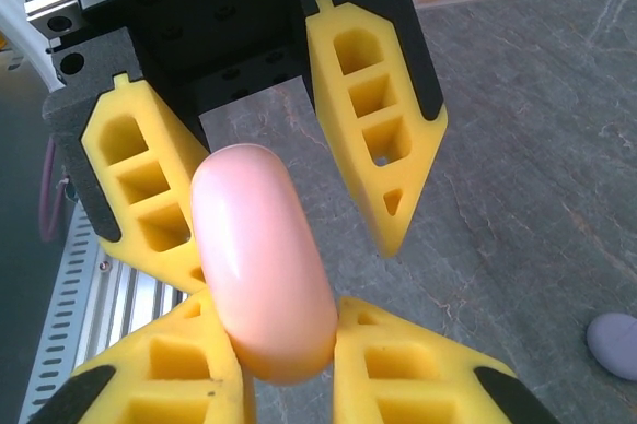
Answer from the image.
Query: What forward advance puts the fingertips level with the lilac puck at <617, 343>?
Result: 167 millimetres
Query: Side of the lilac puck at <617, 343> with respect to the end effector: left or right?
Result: right
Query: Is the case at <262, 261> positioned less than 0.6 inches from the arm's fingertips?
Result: no
